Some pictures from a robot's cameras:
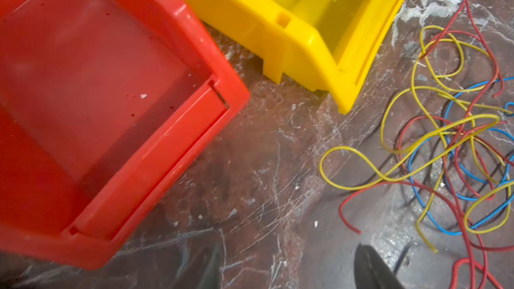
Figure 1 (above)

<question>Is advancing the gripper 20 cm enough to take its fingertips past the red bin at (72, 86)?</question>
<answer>Yes</answer>
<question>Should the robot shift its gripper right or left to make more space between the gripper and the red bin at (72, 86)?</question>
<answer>Right</answer>
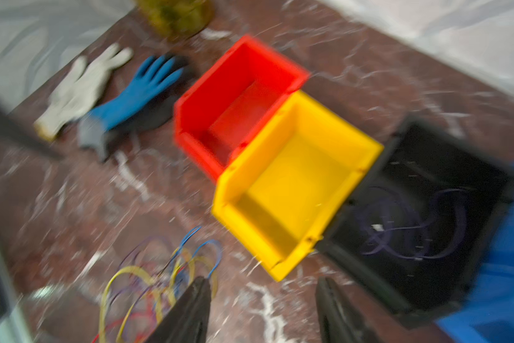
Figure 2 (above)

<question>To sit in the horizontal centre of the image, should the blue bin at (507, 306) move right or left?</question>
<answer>Left</answer>
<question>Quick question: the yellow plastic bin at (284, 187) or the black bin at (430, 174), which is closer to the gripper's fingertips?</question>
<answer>The yellow plastic bin</answer>
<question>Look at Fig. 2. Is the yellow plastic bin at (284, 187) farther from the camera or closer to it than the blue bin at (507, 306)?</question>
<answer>Farther</answer>
